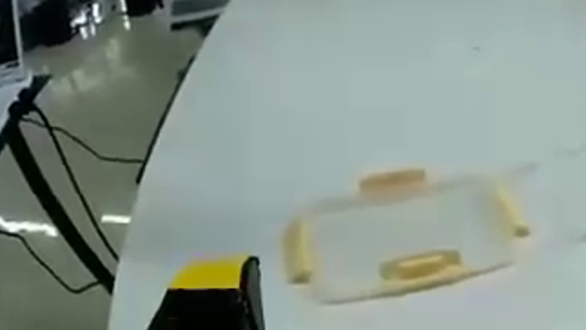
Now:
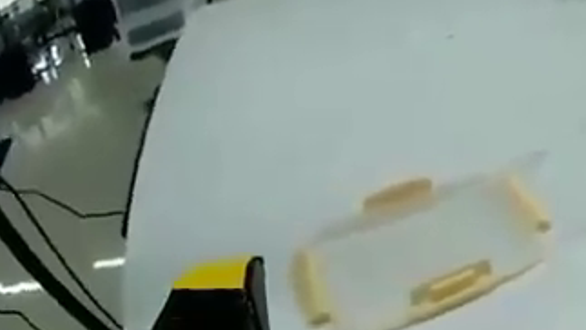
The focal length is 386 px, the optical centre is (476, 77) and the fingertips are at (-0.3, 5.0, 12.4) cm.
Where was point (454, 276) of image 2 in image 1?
[423, 258]
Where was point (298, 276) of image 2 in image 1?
[290, 239]
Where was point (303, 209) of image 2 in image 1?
[306, 183]
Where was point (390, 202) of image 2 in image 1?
[384, 186]
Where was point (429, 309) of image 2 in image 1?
[401, 285]
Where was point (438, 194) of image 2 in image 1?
[429, 187]
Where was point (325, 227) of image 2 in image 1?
[322, 201]
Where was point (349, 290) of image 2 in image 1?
[332, 257]
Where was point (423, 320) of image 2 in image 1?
[395, 294]
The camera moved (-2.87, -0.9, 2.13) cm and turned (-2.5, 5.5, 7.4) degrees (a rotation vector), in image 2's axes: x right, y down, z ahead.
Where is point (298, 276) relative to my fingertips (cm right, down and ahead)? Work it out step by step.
Match in image 1: (290, 239)
Lens distortion: too large to triangulate
Depth by eye ≈ 25.2 cm
Right of the camera ≈ -14.1 cm
Down from the camera ≈ 15.7 cm
Offset = (right, down, depth) - fingertips = (-14.1, 15.7, 25.2) - (-0.3, 5.0, 12.4) = (-13.8, 10.7, 12.8) cm
Between the fingers? no
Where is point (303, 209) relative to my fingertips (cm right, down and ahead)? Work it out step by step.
Match in image 1: (306, 183)
Lens distortion: too large to triangulate
Depth by eye ≈ 31.4 cm
Right of the camera ≈ -15.8 cm
Down from the camera ≈ 12.1 cm
Offset = (right, down, depth) - fingertips = (-15.8, 12.1, 31.4) - (-0.3, 5.0, 12.4) = (-15.5, 7.1, 19.0) cm
Between the fingers? no
